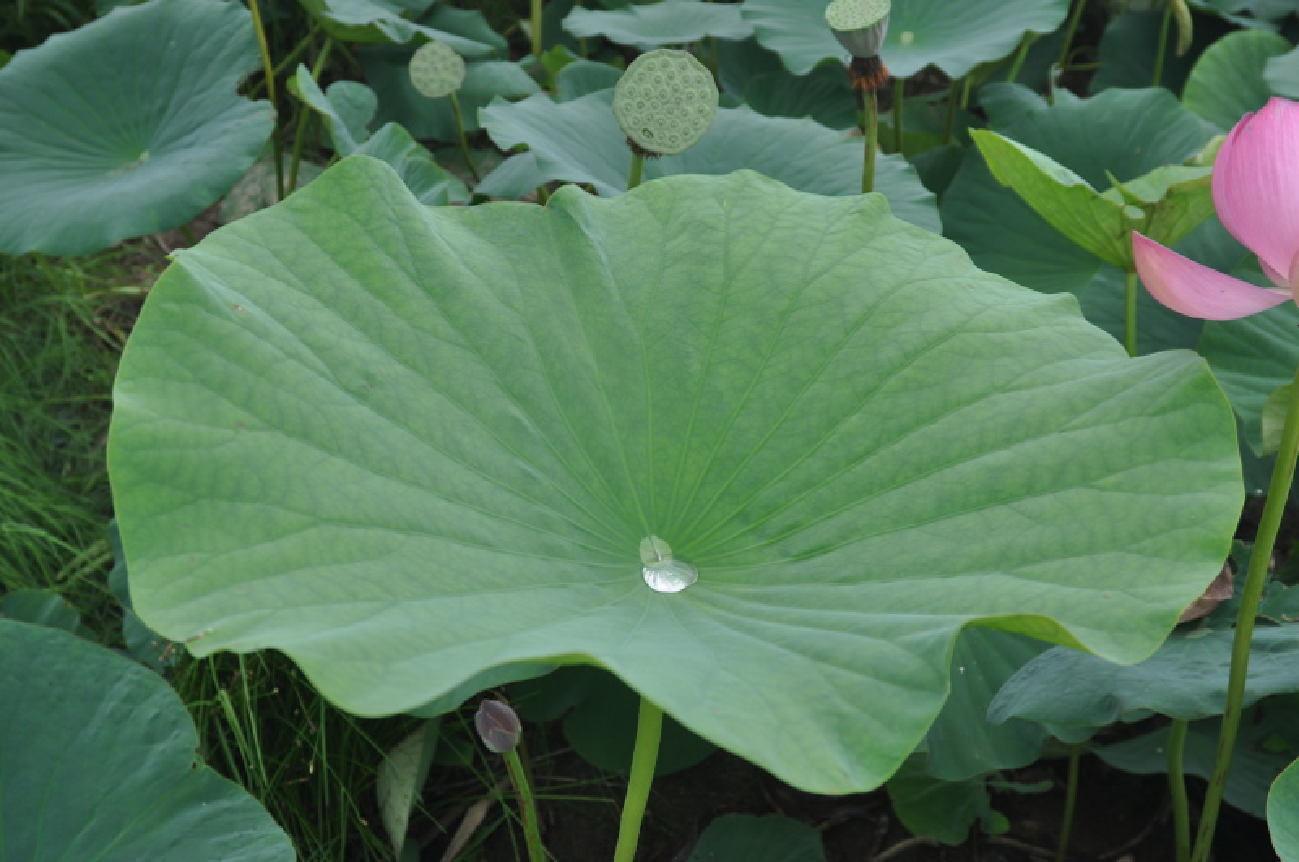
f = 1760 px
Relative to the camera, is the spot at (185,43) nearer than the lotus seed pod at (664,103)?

no

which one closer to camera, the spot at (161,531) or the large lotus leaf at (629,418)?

The nearer one is the spot at (161,531).

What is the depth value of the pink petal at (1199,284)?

About 39.5 in from the camera.

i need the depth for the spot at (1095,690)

Maybe 43.4 in.

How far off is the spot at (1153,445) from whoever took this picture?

I'd say 39.4 in.

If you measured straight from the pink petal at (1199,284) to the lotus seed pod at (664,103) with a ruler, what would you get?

They're about 16.1 in apart.

